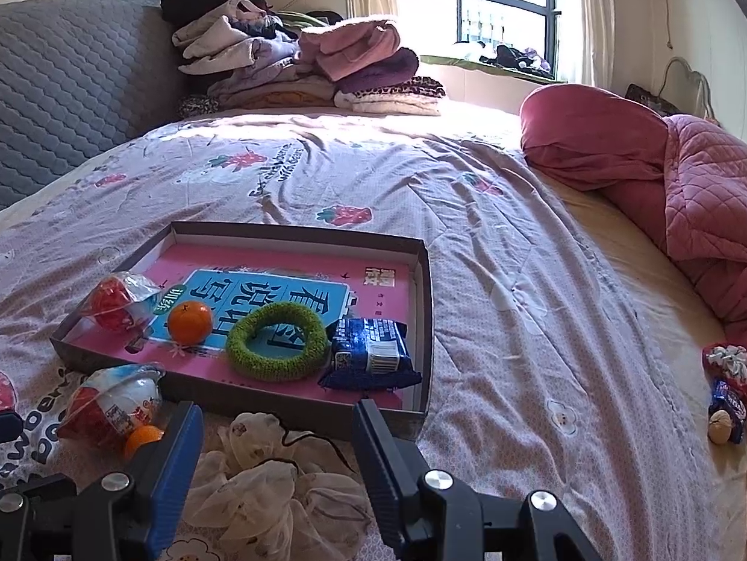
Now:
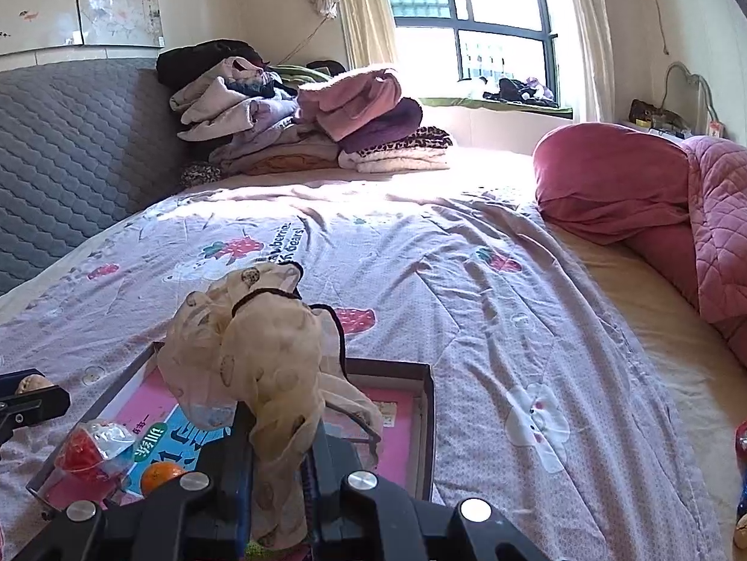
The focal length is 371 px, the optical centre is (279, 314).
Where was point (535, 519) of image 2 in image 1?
[523, 362]
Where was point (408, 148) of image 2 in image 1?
[402, 94]
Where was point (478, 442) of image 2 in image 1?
[467, 305]
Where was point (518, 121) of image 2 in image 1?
[513, 86]
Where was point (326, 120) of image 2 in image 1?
[325, 61]
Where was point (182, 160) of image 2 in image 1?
[181, 93]
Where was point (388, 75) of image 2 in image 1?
[388, 25]
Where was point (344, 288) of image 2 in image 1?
[343, 191]
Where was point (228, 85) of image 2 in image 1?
[231, 24]
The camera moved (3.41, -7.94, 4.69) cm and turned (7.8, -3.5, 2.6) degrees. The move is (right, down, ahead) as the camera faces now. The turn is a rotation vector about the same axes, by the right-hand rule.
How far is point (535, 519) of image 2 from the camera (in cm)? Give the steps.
Match in image 1: (523, 362)
Lens distortion: too large to triangulate
Depth by eye ≈ 18.0 cm
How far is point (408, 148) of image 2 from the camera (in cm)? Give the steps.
Match in image 1: (402, 94)
Lens distortion: too large to triangulate
Depth by eye ≈ 104.8 cm
